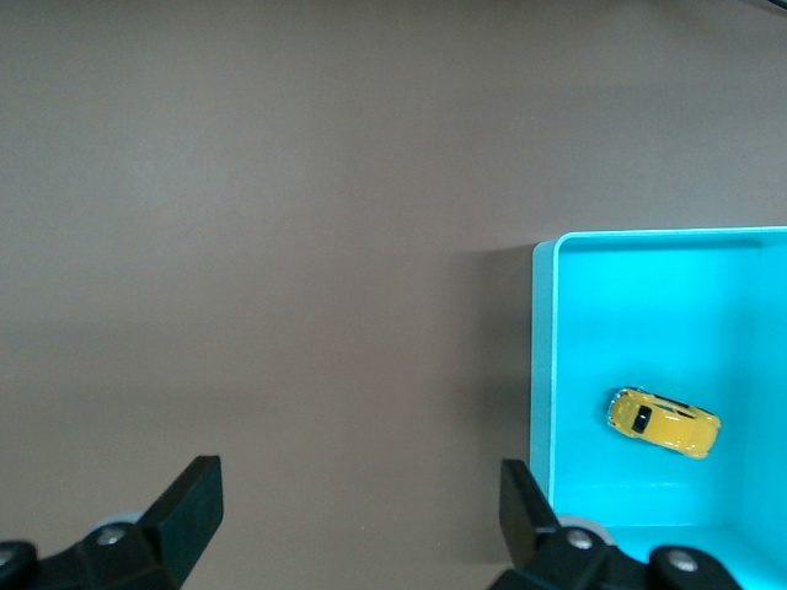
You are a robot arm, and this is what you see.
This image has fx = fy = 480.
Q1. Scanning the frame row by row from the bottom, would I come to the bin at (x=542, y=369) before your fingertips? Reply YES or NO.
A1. NO.

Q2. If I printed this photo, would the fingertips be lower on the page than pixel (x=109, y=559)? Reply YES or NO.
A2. NO.

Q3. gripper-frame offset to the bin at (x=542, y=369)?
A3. Move the gripper 0.137 m right, 0.029 m down and 0.236 m forward.

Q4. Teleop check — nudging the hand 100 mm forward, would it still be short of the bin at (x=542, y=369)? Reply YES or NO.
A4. YES.

